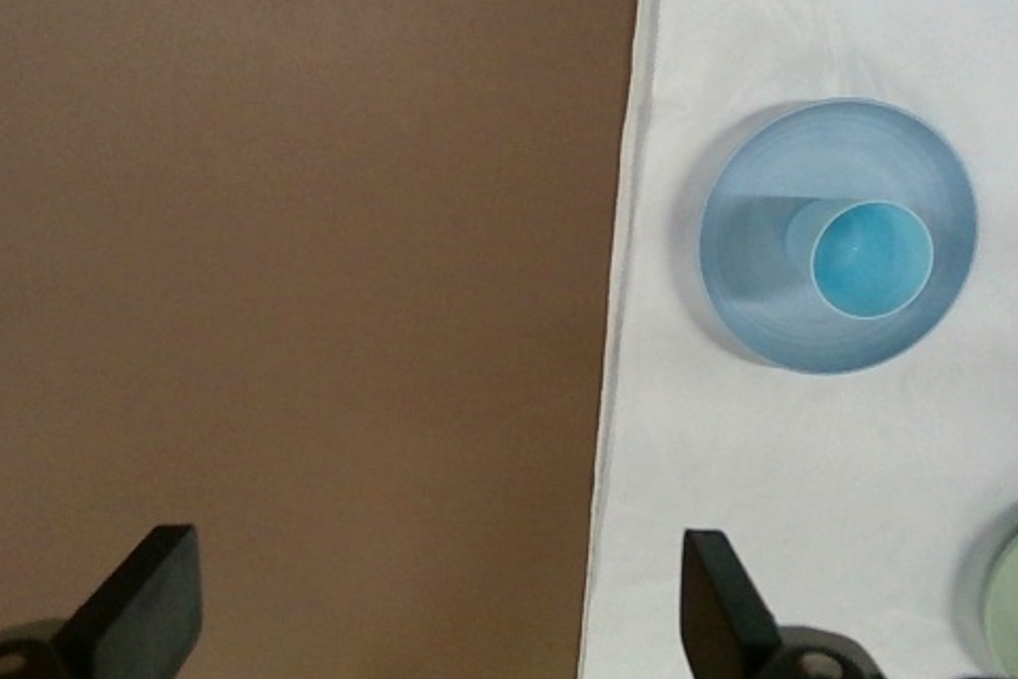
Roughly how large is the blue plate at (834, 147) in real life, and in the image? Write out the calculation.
True span ≈ 19.8 cm
Opposite edges: (737, 336), (937, 136)
Apparent span = √((937 − 737)² + (336 − 136)²) = 283 px
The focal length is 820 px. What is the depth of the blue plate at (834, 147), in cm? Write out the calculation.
Distance from the camera = focal length × true span / apparent span = 820 × 19.8 / 283 = 57.4 cm
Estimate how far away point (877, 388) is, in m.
0.618
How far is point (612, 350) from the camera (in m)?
0.616
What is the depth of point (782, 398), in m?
0.620
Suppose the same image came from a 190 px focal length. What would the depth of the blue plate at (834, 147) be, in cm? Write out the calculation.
Distance from the camera = focal length × true span / apparent span = 190 × 19.8 / 283 = 13.3 cm
